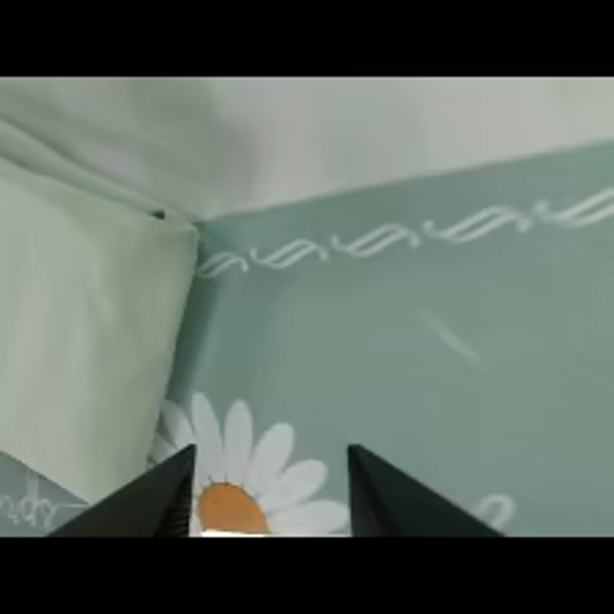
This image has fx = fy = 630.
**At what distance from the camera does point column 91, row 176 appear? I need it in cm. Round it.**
28 centimetres

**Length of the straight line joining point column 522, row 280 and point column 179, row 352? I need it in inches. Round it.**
6 inches

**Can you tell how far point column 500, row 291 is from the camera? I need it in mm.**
207 millimetres

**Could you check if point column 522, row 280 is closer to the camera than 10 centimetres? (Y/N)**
N

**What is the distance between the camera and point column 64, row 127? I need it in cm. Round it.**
28 centimetres

